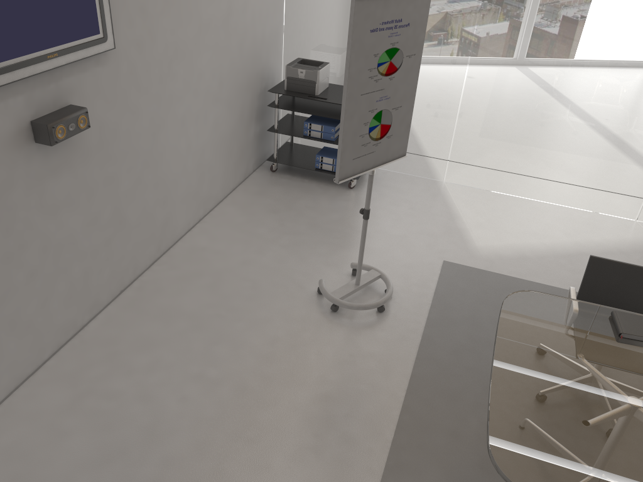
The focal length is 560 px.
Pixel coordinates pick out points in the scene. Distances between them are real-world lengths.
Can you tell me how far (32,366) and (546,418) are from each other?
280 centimetres

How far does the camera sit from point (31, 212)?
2.98 metres

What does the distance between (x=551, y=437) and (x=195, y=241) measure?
3166mm

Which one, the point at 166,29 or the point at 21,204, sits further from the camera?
the point at 166,29

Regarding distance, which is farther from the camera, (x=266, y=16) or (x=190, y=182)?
(x=266, y=16)

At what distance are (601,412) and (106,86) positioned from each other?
10.3 feet

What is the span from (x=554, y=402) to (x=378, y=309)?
1683mm

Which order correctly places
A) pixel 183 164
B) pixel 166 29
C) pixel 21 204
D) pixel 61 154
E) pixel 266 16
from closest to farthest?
1. pixel 21 204
2. pixel 61 154
3. pixel 166 29
4. pixel 183 164
5. pixel 266 16

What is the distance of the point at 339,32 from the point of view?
17.9 ft

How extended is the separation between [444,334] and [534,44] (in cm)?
285

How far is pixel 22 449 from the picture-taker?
112 inches

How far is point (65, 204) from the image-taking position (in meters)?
3.22

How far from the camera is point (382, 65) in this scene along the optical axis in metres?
3.18

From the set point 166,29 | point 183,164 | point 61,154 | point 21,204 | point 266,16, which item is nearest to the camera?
point 21,204

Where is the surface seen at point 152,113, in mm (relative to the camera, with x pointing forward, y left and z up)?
(3838, 1162, 876)

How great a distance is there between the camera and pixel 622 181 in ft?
17.3

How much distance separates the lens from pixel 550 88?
5.09 m

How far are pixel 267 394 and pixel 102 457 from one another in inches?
36.5

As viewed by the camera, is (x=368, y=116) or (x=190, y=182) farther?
(x=190, y=182)

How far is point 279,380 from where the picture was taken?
3.37m

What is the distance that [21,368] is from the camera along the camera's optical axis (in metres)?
3.19

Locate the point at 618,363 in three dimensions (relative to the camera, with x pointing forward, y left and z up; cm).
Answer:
(263, -141, -58)

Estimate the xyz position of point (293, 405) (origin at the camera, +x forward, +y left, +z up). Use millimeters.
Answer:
(3214, 161, -948)
